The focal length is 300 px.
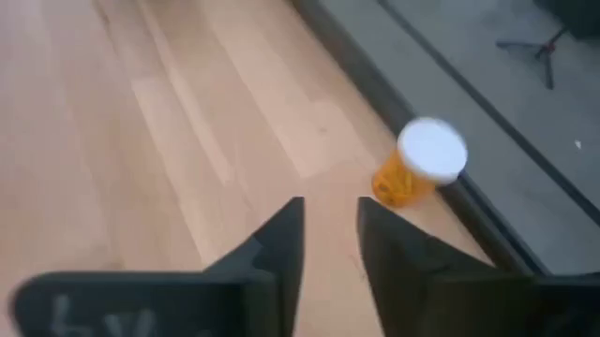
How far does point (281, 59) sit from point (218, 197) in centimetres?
16.5

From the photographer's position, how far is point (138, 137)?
0.242 meters

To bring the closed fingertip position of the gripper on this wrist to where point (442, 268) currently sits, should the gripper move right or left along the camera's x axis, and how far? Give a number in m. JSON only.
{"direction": "right", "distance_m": 0.018}

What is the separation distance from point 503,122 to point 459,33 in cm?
68.5

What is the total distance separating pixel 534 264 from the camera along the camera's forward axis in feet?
0.699

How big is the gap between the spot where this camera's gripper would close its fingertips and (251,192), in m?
0.125

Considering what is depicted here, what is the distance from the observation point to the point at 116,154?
231mm

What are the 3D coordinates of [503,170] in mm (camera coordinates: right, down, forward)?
(858, 19, 1249)

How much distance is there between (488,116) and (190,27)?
1.496 m

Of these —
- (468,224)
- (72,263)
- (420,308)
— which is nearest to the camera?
(420,308)

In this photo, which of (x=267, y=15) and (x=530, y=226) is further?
(x=530, y=226)

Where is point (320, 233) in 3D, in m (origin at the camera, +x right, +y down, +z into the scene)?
(0.015, 0.048, 0.213)

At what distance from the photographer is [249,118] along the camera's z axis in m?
0.264

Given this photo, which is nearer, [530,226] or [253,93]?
[253,93]

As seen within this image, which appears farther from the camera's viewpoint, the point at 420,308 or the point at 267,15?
the point at 267,15

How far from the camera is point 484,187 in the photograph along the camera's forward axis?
1192mm

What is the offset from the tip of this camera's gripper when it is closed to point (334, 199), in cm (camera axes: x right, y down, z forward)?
(1.6, 0.7, 11.9)

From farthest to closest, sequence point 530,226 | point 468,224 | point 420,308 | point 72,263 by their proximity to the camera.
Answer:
point 530,226, point 468,224, point 72,263, point 420,308

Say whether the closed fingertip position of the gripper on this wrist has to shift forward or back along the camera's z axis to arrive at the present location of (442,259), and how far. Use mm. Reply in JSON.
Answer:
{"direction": "back", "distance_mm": 46}

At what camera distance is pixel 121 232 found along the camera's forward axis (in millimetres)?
200

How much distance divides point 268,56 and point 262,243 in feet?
0.893

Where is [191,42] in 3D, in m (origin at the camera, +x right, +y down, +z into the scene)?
(-0.108, -0.125, 0.301)

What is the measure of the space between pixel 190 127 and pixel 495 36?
2.124 meters

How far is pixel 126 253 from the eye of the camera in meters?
0.193

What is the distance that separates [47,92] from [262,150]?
187 mm

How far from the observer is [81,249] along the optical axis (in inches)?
7.54

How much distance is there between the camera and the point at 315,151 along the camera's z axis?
25.2 cm
